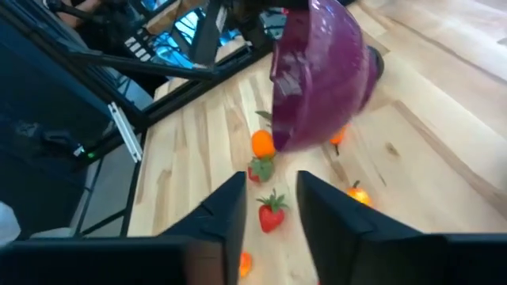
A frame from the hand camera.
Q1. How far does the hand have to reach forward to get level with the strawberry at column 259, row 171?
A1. 230 mm

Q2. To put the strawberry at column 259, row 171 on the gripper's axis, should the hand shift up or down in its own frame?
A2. down

